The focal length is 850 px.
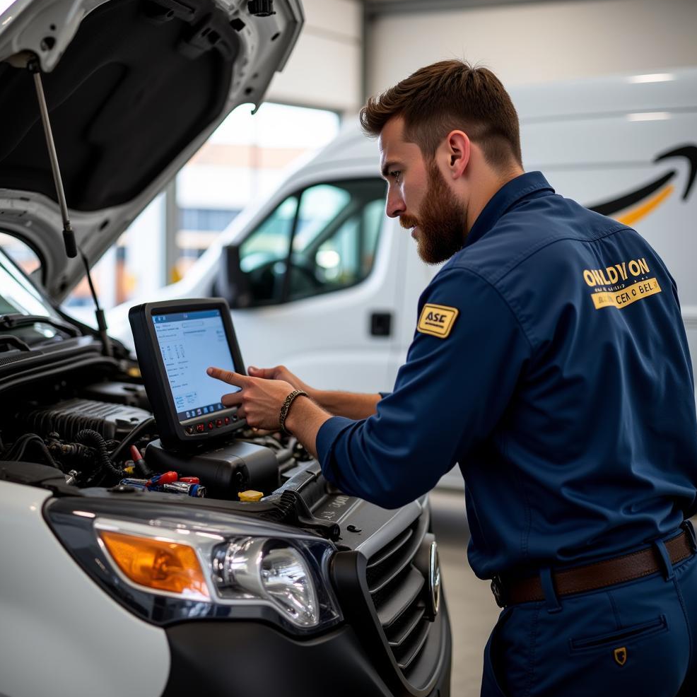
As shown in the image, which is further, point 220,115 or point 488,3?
point 488,3

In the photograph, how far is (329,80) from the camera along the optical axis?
28.6 feet

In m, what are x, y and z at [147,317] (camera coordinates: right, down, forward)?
(-0.46, -0.07, 1.95)

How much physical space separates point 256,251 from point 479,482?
3278 millimetres

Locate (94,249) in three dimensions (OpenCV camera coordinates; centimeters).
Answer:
(-99, -38, 330)

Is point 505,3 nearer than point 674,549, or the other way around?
point 674,549

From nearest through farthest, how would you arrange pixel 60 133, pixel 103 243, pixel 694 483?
1. pixel 694 483
2. pixel 60 133
3. pixel 103 243

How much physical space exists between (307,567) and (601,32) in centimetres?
807

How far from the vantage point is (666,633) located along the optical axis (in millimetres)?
1499

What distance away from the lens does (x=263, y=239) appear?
4655 mm

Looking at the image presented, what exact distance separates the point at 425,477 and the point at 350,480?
146 millimetres

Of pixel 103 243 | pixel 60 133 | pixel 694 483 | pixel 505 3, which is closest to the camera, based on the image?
pixel 694 483

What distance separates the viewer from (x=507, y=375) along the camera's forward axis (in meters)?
1.46

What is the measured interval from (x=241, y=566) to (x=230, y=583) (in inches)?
1.3

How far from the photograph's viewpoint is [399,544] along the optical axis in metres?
2.02

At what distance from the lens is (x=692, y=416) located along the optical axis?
5.49 feet

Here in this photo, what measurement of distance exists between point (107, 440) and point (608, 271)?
1297 millimetres

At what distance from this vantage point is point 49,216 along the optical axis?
2901mm

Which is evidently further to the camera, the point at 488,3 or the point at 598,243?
the point at 488,3

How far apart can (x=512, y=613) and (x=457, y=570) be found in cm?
259

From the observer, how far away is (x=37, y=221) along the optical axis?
289 cm

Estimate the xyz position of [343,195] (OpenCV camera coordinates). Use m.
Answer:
(-0.03, -0.82, 4.53)

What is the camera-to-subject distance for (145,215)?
890 centimetres
